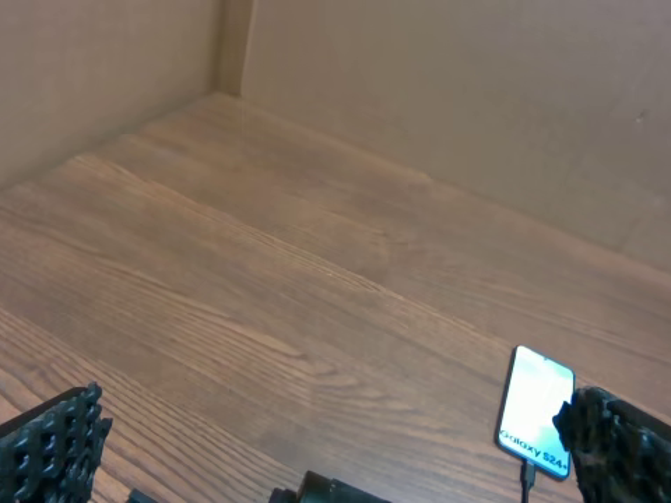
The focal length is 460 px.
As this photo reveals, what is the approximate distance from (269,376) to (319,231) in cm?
26.9

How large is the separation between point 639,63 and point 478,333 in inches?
19.76

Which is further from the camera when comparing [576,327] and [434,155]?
[434,155]

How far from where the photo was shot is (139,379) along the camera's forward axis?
0.429m

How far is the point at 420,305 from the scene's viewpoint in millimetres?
608

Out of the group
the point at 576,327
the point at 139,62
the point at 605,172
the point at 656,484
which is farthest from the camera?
the point at 605,172

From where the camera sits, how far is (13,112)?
57.0 centimetres

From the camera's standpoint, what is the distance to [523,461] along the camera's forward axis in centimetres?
46.3

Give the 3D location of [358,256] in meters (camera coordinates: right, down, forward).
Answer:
(0.032, 0.007, 0.655)

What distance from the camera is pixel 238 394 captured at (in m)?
0.444

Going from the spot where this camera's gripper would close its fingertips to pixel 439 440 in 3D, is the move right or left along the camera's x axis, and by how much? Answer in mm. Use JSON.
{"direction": "right", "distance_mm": 109}

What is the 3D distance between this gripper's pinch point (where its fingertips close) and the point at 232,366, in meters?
0.394

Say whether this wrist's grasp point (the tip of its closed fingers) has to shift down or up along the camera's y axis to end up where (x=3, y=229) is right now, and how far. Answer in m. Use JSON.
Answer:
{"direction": "up", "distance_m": 0.060}

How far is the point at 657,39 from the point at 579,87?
114 millimetres

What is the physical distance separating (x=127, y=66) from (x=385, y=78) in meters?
0.448

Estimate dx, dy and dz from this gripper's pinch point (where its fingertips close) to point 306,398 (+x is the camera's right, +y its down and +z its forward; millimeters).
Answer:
(-25, 115, 363)

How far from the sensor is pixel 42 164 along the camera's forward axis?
0.644m

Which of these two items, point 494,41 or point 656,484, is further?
point 494,41

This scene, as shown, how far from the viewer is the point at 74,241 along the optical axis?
1.785 ft

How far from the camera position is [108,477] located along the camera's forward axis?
35.9 cm

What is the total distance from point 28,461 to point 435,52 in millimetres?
852

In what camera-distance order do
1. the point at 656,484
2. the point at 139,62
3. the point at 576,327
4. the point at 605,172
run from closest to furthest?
the point at 656,484 → the point at 576,327 → the point at 139,62 → the point at 605,172

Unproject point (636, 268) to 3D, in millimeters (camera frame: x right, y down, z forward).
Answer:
(536, 31, 820)

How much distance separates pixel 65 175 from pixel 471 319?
1.977 ft

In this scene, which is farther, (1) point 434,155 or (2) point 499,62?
(1) point 434,155

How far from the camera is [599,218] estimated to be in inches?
33.21

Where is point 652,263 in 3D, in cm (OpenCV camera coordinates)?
(58.4, 2.2, 85.1)
